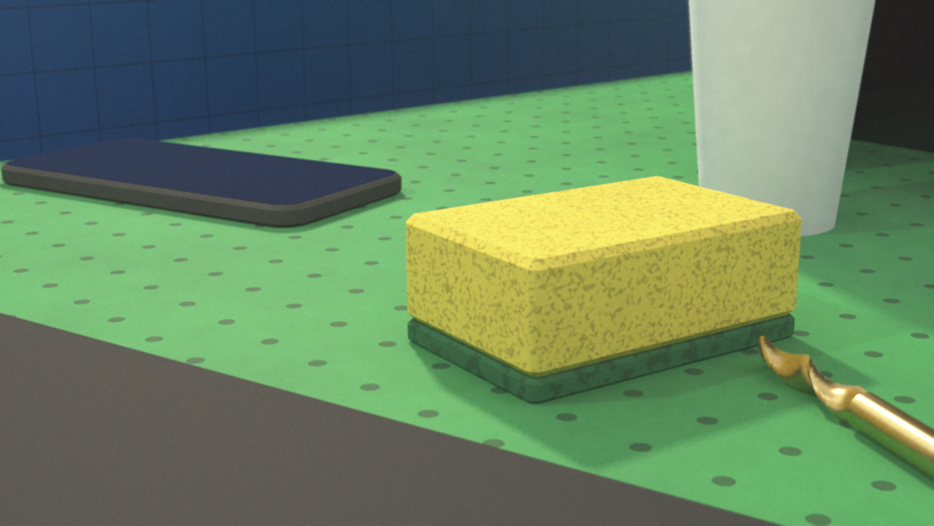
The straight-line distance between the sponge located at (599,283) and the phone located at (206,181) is 23.5 cm.
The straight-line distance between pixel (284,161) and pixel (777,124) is 20.2 cm.
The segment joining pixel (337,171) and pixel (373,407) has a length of 22.6 cm.
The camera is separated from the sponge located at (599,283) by 29.0 cm.
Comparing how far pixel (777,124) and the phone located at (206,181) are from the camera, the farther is the phone located at (206,181).
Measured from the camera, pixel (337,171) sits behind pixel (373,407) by 21.3 cm.
